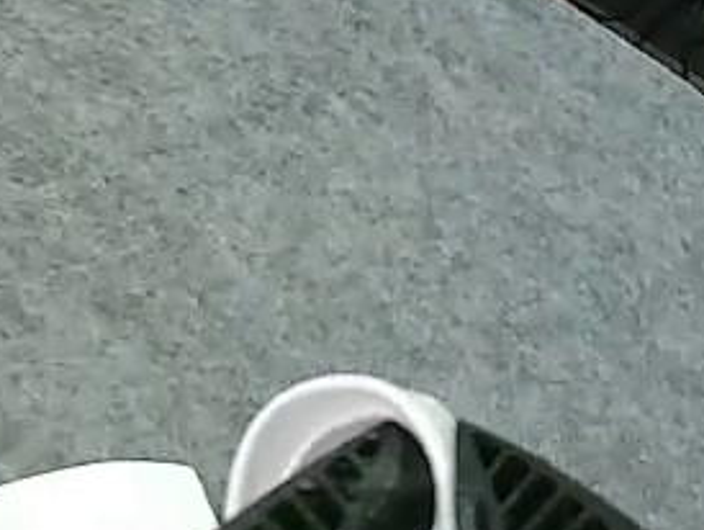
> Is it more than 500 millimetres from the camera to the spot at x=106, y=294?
no
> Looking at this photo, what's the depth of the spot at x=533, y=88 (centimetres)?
31.9 centimetres
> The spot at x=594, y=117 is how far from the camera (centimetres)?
31.9 centimetres
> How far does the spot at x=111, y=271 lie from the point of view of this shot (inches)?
10.1 inches
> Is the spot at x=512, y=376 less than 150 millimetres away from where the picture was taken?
no
